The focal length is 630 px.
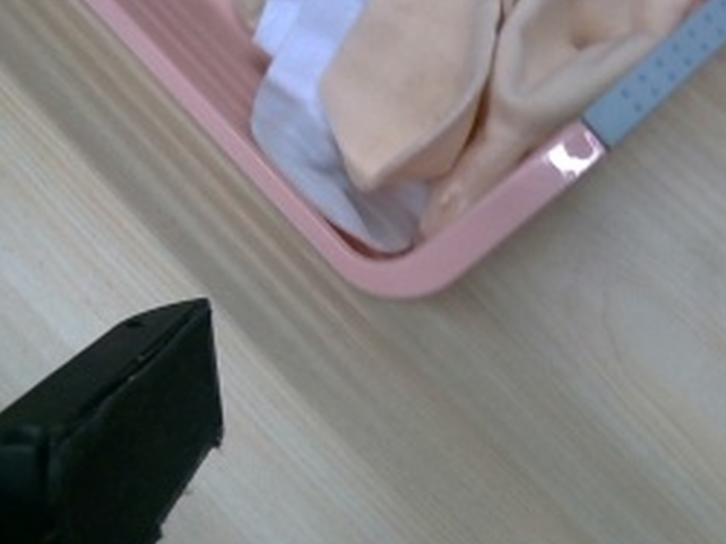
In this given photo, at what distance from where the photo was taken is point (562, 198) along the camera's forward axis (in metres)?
0.22

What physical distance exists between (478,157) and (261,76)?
0.309 ft

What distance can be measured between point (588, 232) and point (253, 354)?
0.13 m

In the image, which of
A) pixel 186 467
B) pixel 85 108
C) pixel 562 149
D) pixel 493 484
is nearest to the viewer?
pixel 186 467

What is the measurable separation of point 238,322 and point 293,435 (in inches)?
1.71

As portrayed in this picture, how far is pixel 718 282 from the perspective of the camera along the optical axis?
21.1 centimetres

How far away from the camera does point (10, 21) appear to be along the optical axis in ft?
0.85

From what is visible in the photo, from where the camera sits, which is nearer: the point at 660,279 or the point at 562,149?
the point at 562,149

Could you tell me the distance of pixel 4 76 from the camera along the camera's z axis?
254 mm

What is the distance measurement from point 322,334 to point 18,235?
4.50 inches

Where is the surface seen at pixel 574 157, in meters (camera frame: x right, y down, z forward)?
(0.049, -0.027, 0.141)

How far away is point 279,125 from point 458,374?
0.349ft

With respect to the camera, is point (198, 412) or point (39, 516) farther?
point (198, 412)

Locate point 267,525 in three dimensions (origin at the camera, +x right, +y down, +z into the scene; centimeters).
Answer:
(-3.1, 8.4, 21.2)

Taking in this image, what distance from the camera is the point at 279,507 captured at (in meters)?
0.21

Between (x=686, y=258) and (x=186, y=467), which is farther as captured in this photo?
(x=686, y=258)

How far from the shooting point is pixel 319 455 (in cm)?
21.4

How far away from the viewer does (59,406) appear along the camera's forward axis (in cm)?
6.7

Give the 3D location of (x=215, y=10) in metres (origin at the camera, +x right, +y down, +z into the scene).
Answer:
(-0.054, -0.099, 0.249)

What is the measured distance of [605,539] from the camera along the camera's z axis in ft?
0.65

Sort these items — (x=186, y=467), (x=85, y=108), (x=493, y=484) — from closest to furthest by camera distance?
(x=186, y=467) < (x=493, y=484) < (x=85, y=108)

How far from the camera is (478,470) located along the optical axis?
208mm

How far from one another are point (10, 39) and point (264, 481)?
191 mm
